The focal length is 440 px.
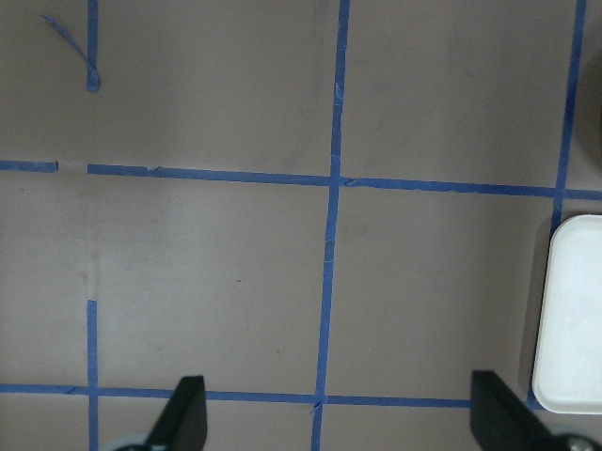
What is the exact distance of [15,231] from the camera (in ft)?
1.464

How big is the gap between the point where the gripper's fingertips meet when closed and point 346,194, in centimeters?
30.7

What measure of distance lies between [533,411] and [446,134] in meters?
0.328

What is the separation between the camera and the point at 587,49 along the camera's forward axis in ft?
1.441

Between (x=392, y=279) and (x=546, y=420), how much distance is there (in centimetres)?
24.8

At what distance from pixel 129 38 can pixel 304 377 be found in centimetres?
39.1

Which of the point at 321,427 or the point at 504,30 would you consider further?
the point at 321,427

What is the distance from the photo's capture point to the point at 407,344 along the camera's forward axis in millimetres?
476

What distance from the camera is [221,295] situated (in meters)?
0.463

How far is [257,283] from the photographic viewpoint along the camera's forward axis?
462 millimetres

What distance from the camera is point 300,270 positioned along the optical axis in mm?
462

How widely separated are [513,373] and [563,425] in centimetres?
9.2

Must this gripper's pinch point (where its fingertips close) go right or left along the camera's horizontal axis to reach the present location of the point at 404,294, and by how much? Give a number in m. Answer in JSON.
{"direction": "right", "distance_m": 0.097}

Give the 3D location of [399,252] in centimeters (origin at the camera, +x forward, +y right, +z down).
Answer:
(46.2, 10.2, 2.8)

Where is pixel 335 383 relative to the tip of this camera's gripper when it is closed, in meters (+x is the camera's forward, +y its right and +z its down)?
(0.320, 0.024, 0.116)

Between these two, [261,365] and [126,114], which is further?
[261,365]

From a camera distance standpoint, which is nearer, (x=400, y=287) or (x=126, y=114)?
(x=126, y=114)

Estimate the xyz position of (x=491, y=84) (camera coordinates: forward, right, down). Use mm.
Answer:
(441, 190, -143)

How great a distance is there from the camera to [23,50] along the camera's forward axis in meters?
0.423

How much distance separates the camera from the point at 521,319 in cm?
47.7

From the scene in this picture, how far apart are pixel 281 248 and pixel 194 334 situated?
13.2 cm

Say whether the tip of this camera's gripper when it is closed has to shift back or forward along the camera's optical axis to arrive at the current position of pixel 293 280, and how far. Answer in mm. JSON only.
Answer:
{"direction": "forward", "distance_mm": 303}

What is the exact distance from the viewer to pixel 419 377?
0.482 m

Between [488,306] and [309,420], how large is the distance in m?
0.232

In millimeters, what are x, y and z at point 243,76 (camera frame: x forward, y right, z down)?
(433, -59, -148)
